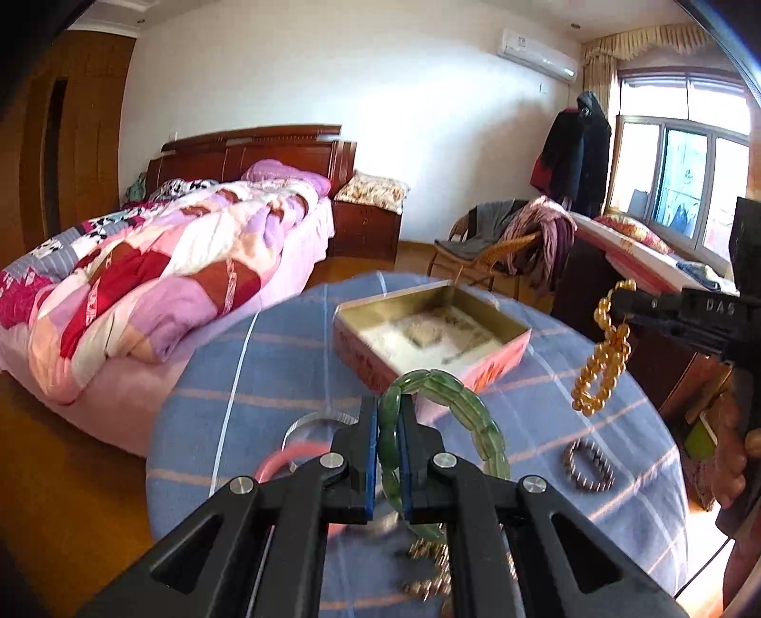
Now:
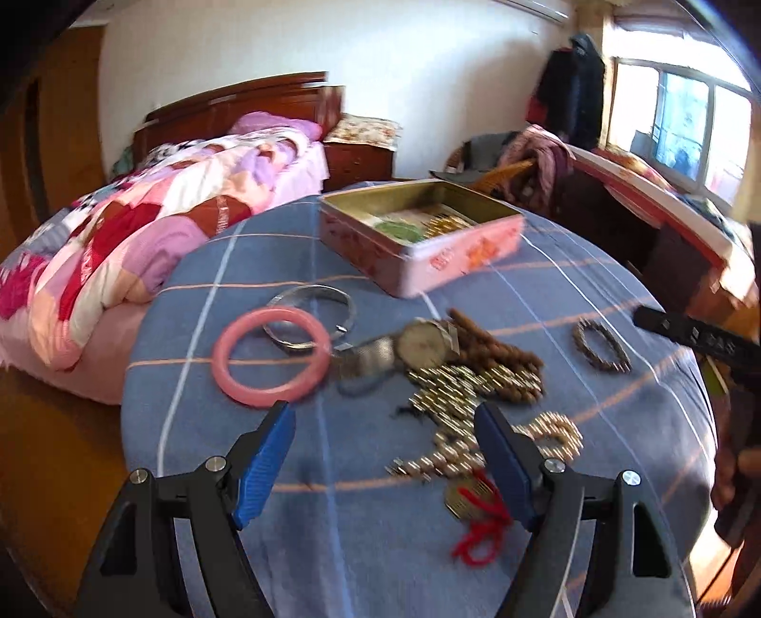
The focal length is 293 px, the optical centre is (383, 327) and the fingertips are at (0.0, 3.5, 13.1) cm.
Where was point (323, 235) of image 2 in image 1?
[336, 344]
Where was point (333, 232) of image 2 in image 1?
[347, 348]
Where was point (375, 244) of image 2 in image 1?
[387, 375]
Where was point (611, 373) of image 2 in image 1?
[594, 492]
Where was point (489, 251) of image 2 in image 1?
[494, 372]
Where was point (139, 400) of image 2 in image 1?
[166, 507]
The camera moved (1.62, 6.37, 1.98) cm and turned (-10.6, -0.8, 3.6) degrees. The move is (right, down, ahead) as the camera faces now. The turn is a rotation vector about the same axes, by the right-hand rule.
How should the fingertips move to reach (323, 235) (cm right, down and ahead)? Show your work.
Same point in image 1: (336, 344)
Lens distortion: too large to triangulate
Estimated depth ≈ 29.8 cm
Right of the camera ≈ -6.4 cm
Down from the camera ≈ -9.9 cm
From the fingertips = (right, down, depth) - fingertips = (-6.4, -9.9, 29.8) - (0.0, 3.5, 13.1) = (-6.4, -13.4, 16.7) cm
Between the fingers? no
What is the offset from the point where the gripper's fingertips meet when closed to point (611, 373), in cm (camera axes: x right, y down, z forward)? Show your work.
Same point in image 1: (594, 492)
Lens distortion: too large to triangulate
Estimated depth ≈ 18.1 cm
Right of the camera ≈ 18.3 cm
Down from the camera ≈ 3.7 cm
From the fingertips = (right, down, depth) - fingertips = (18.3, 3.7, 18.1) - (0.0, 3.5, 13.1) = (18.3, 0.2, 5.0) cm
Between the fingers? no
